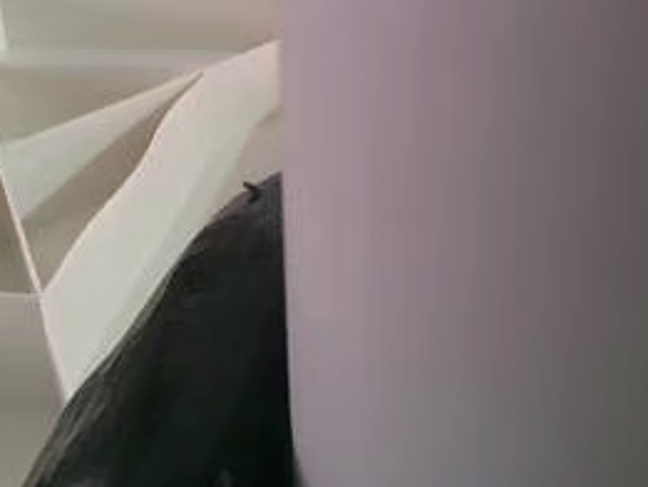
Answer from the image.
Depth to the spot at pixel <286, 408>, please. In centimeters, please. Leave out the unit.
6.4
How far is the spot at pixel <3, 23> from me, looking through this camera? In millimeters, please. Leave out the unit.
493
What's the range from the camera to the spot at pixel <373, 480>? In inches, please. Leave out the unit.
2.3
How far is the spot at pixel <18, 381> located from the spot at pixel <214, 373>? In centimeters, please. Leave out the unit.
22.4
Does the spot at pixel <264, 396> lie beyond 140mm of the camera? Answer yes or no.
no
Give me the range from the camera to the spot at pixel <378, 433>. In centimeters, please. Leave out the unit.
5.7
